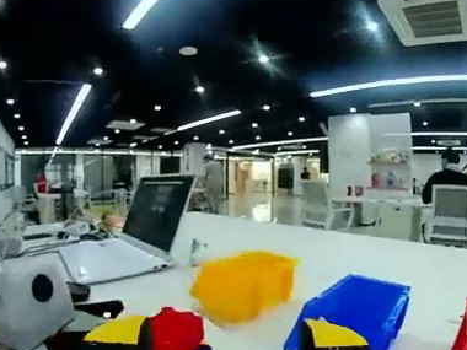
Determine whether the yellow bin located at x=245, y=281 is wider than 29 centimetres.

no

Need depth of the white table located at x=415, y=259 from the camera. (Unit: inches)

around 24 inches

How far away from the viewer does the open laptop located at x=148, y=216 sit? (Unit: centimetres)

around 78 centimetres

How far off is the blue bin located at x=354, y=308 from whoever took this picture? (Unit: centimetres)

around 35 centimetres

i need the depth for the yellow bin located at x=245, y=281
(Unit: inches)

around 15 inches

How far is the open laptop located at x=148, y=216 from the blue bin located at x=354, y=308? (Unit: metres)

around 0.63 metres

